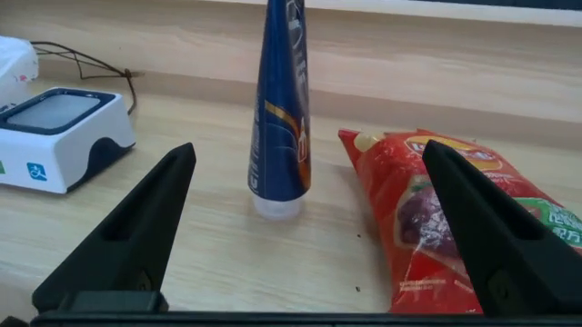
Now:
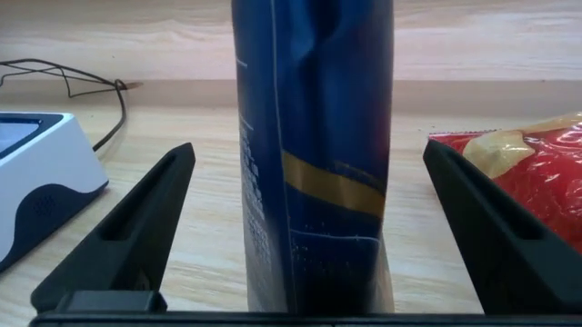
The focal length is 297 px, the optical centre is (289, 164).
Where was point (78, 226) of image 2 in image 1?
[119, 168]
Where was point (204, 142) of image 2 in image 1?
[201, 125]
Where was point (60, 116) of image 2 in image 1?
[113, 96]
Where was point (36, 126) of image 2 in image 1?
[98, 101]
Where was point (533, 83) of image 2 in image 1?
[439, 106]
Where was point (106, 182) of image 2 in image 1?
[134, 143]
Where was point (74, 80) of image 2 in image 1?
[85, 64]
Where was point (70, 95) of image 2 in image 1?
[82, 77]
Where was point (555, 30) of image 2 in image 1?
[453, 72]
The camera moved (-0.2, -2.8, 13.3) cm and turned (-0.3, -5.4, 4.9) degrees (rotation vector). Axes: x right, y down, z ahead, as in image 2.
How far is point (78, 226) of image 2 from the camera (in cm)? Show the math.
Same point in image 1: (119, 168)
Lens distortion: small
Without the rotation = (119, 168) rotated by (0.3, 5.4, -4.9) degrees = (155, 179)
Parallax in x = 155 - 78 = 77 px
Pixels from centre = 155 - 289 = -134 px
Depth = (focal length * move right - pixels from centre * move ahead) / parallax = (297 * (-0.2) - (-134) * 13.3) / 77 = (-59.4 - (-1782.2)) / 77 = 1722.8 / 77 = 22.4 cm
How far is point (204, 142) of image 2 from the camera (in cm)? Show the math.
Same point in image 1: (201, 125)
Lens distortion: small
Without the rotation = (201, 125) rotated by (0.3, 5.4, -4.9) degrees = (228, 131)
Parallax in x = 228 - 204 = 24 px
Pixels from centre = 228 - 289 = -61 px
Depth = (focal length * move right - pixels from centre * move ahead) / parallax = (297 * (-0.2) - (-61) * 13.3) / 24 = (-59.4 - (-811.3)) / 24 = 751.9 / 24 = 31.3 cm
